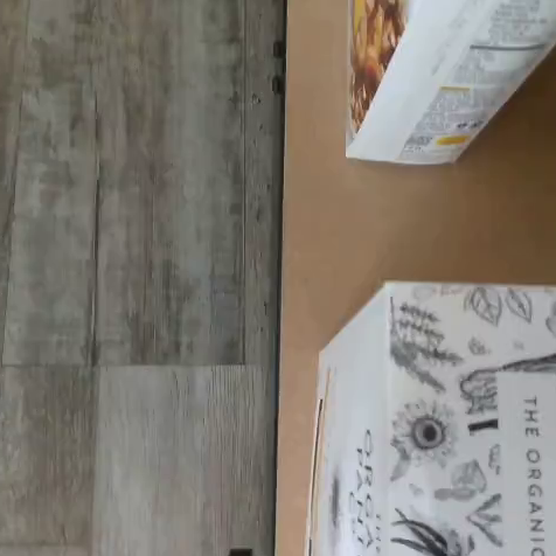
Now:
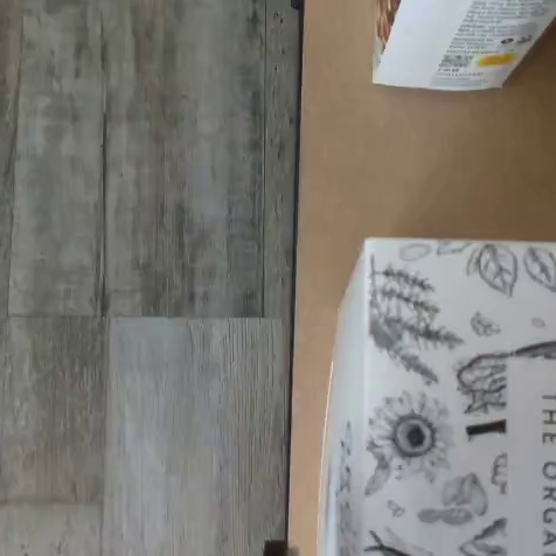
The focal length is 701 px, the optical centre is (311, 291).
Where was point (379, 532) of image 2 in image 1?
[403, 509]
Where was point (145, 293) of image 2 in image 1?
[133, 343]
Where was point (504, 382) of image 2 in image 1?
[495, 390]
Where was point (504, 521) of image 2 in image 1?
[499, 496]
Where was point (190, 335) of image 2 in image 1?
[176, 382]
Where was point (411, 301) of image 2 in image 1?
[422, 330]
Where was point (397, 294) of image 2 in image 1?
[411, 325]
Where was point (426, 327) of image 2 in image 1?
[435, 349]
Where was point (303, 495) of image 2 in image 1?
[290, 525]
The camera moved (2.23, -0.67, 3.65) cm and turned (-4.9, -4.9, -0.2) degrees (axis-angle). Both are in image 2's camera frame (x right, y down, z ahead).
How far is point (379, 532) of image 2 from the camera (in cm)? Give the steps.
Match in image 1: (403, 509)
Lens distortion: small
With the camera's turn undone = (403, 509) rotated by (4.9, 4.9, 0.2) degrees = (461, 448)
Shift in y = 448 - 532 = -84 px
Pixels from centre = 448 - 291 = 157 px
Depth = (focal length * move down - pixels from centre * move ahead) / shift = (701 * (-0.67) - 157 * 3.65) / (-84) = (-469.67 - 573.05) / (-84) = -1042.72 / (-84) = 12.4 cm
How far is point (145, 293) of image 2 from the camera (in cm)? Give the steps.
Match in image 1: (133, 343)
Lens distortion: small
With the camera's turn undone = (133, 343) rotated by (4.9, 4.9, 0.2) degrees = (196, 282)
Shift in x = 196 - 145 = 51 px
Pixels from centre = 196 - 311 = -115 px
Depth = (focal length * move right - pixels from centre * move ahead) / shift = (701 * 2.23 - (-115) * 3.65) / 51 = (1563.23 - (-419.75)) / 51 = 1982.98 / 51 = 38.9 cm
